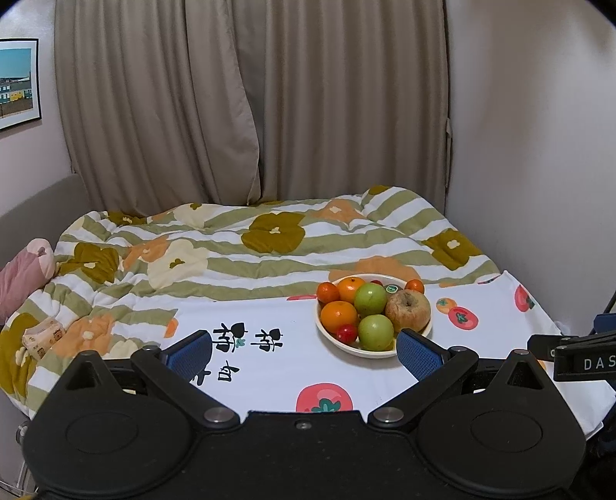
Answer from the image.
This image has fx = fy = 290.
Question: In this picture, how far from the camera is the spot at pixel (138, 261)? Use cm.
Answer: 99.9 cm.

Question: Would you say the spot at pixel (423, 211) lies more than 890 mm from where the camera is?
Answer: Yes

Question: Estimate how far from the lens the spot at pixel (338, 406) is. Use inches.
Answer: 13.6 in, roughly.

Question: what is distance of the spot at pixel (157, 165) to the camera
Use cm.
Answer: Looks like 130.7 cm.

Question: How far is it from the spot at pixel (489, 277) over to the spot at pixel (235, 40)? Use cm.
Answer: Best guess: 142.5 cm.

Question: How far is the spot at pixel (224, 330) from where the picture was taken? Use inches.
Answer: Roughly 18.7 in.

